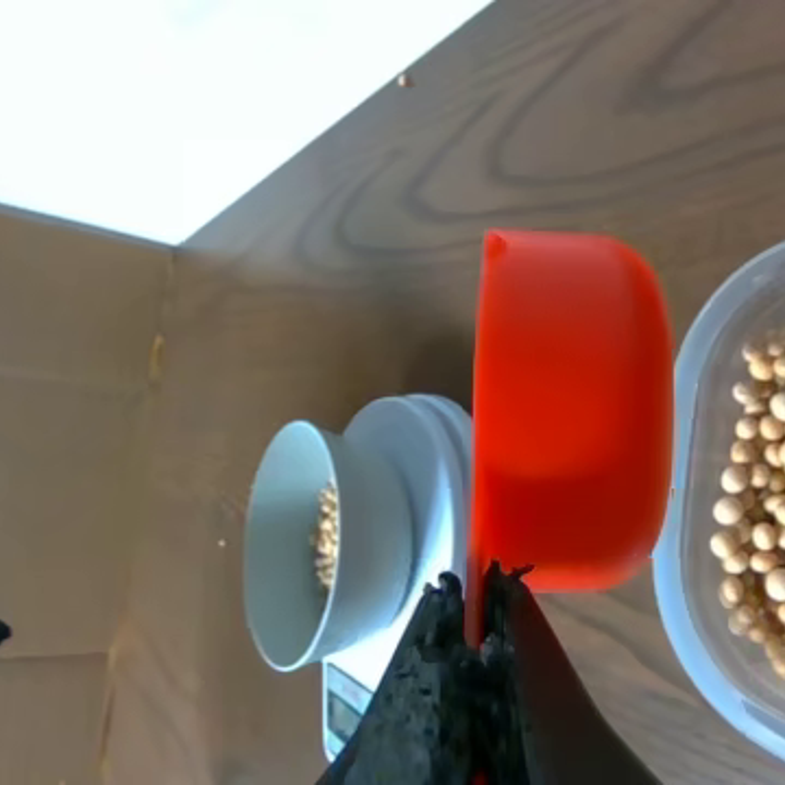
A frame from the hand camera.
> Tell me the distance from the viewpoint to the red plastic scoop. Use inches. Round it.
Approximately 4 in
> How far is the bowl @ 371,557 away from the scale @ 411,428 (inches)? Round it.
Approximately 3 in
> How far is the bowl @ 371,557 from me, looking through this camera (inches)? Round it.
Approximately 12 in
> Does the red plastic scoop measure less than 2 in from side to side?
Yes
